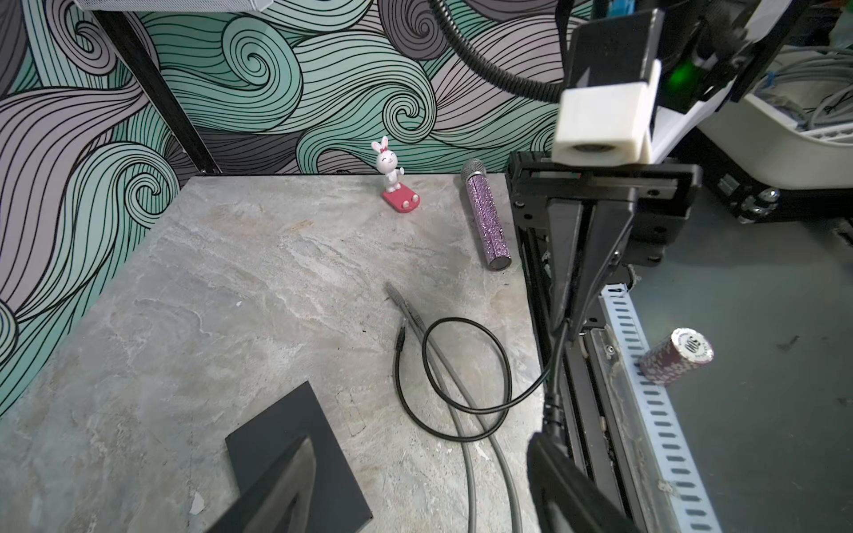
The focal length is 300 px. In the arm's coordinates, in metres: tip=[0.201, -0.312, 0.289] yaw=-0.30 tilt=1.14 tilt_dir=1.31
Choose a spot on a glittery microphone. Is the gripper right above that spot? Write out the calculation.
Glittery microphone: at (487, 220)
Going straight down, the gripper lands at: (438, 503)
Gap right in the picture ≈ 0.099 m
Gap up in the picture ≈ 0.357 m
Picture right, in the arm's axes = (cos(yaw), sin(yaw)) = (cos(-0.30), sin(-0.30)) = (0.955, -0.296)
Picture up, in the arm's axes = (-sin(yaw), cos(yaw)) = (0.296, 0.955)
Move = gap right × picture right + gap up × picture up = 0.099 × (0.955, -0.296) + 0.357 × (0.296, 0.955) = (0.200, 0.312) m
New position = tip + move = (0.201, -0.312) + (0.200, 0.312) = (0.401, 0.000) m
Length of the move = √(0.200² + 0.312²) = 0.371 m
Lined up (within 0.02 m)? 0.371 ≥ 0.02, so no
